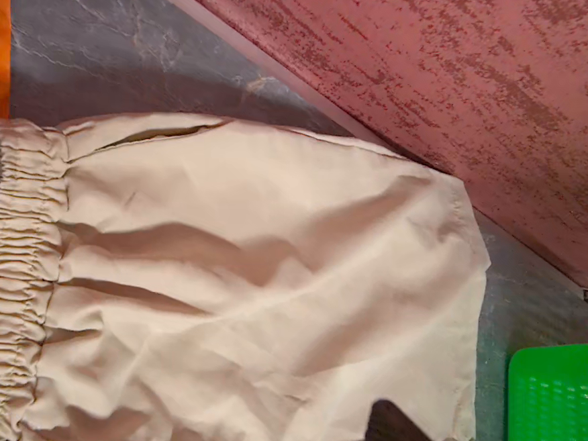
1. How far off is the surface at (491, 118) from whoever took this picture? Reply in plain English.
It's about 46.7 centimetres away.
2. Camera-to-surface at (368, 74) range? Reply in plain English.
About 43.4 centimetres from the camera.
3. Is the surface at (274, 400) or the surface at (93, 150) the nearer one? Reply in plain English.
The surface at (93, 150), it seems.
4. between the surface at (227, 79) and the surface at (566, 166) which is further from camera
Reply in plain English.
That's the surface at (566, 166).
5. How far from the camera would you say the surface at (275, 344) is? Reply in plain English.
38.0 centimetres.
6. Based on this photo, what's the distance between the surface at (93, 150) and the surface at (275, 344)? Reply in plain English.
It's about 20.6 centimetres.
